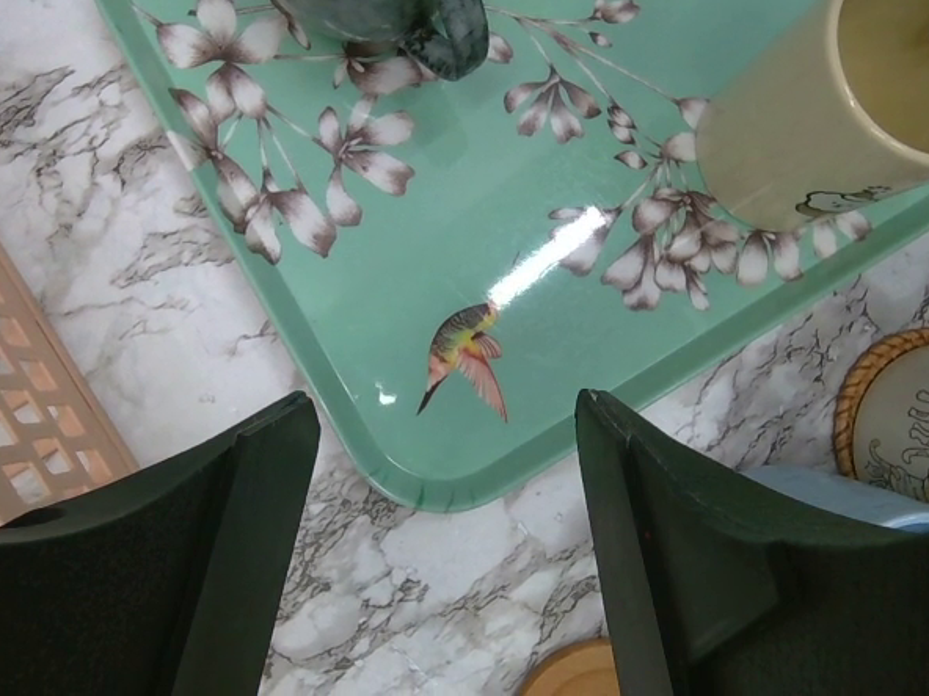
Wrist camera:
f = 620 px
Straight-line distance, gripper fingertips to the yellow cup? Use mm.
165 mm
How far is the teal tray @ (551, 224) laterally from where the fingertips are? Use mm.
44 mm to the right
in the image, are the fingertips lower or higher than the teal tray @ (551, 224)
lower
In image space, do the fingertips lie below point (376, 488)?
no
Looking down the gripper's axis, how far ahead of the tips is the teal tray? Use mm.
136 mm
